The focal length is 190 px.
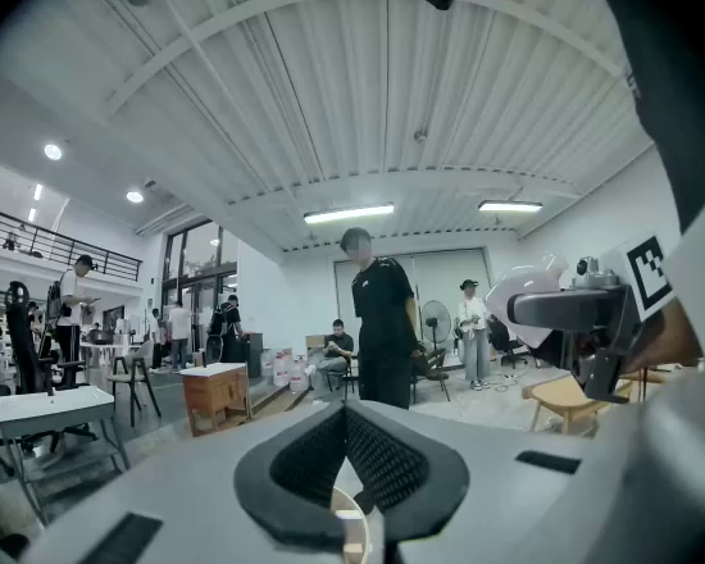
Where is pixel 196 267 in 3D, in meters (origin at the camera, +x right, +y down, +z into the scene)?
(-4.673, -0.538, 4.832)

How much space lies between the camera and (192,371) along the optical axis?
1419 millimetres

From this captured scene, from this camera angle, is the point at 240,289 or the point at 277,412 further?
the point at 240,289

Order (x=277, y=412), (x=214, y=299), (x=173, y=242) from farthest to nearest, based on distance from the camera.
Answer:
(x=173, y=242)
(x=214, y=299)
(x=277, y=412)

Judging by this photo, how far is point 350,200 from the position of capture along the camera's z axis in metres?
2.701

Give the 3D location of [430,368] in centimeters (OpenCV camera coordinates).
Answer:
(95.4, 103.2, 213.0)

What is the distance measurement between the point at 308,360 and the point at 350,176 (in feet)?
9.717

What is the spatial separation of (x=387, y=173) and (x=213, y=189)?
214.8cm

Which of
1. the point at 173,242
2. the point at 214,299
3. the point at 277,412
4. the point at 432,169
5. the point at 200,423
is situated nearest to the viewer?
the point at 200,423

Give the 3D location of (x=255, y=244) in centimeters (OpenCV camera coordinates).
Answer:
(-165.4, -67.7, 308.7)

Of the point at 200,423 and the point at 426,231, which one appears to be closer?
the point at 200,423

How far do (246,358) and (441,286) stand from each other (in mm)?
4079

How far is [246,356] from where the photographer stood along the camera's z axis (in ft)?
9.915

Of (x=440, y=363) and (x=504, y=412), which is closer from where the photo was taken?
(x=504, y=412)

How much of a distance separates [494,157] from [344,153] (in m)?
1.798

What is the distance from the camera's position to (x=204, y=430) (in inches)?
49.82

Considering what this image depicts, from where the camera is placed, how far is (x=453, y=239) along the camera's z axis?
3947 millimetres

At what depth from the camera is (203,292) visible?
4573 millimetres

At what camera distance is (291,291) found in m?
4.040

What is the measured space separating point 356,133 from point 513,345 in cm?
415.1

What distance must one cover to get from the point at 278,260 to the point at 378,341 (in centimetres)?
343.0

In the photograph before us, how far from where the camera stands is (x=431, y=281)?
12.900ft

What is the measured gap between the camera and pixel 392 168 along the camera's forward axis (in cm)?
216.3
